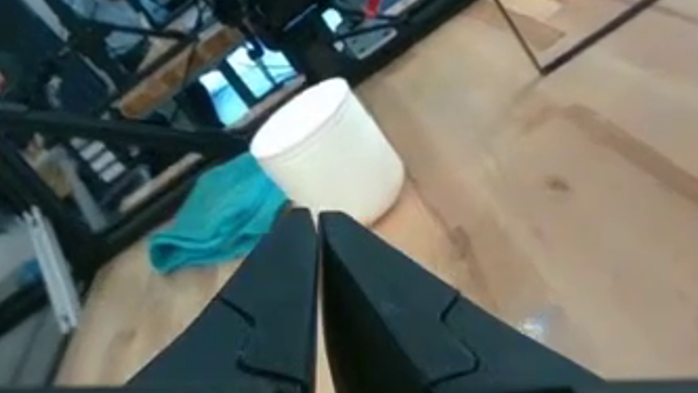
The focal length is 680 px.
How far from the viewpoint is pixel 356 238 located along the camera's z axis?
9.5 centimetres

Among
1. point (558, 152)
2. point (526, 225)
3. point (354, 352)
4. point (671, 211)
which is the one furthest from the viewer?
point (558, 152)

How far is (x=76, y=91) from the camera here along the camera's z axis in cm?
200.1

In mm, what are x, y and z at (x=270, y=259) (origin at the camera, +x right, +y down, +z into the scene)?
(-10, 8, 85)

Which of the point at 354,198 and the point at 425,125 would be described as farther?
the point at 425,125

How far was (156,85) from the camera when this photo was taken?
1744mm

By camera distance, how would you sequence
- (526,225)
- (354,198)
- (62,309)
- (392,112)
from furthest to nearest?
(62,309) > (392,112) > (354,198) > (526,225)

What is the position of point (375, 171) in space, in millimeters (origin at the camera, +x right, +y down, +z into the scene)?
(17, -19, 492)

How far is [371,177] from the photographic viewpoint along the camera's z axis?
0.490 metres

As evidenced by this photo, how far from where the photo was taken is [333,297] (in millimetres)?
94

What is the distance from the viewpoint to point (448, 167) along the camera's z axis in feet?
1.658

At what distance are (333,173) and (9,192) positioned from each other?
0.463 meters

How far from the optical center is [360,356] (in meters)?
0.086

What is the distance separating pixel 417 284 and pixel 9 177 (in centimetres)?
76.9

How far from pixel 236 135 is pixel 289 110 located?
0.848 ft

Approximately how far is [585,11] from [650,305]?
1.057ft

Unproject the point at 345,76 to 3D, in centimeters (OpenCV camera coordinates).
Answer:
(-0.5, -13.3, 75.3)

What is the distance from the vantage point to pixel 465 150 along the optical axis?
20.06 inches

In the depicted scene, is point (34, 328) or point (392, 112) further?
point (34, 328)

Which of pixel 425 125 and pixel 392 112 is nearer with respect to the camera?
pixel 425 125

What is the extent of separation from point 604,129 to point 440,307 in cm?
38.6

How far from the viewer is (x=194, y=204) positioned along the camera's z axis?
711 mm

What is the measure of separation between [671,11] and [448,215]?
212mm
